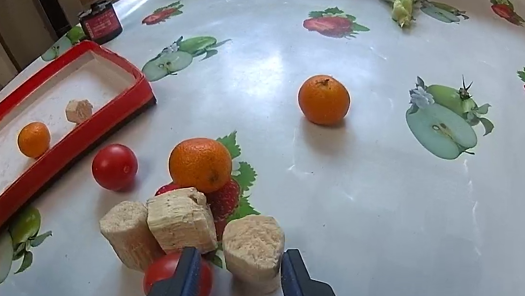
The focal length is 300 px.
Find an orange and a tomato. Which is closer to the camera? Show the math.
Orange: at (199, 163), depth: about 16.0 cm
Tomato: at (114, 165), depth: about 18.1 cm
Comparison: 16.0 < 18.1
Closer: orange
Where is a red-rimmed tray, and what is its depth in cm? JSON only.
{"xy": [87, 71], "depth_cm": 32.7}
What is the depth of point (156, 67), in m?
0.294
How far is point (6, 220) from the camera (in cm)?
19.3
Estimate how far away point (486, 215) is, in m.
0.133
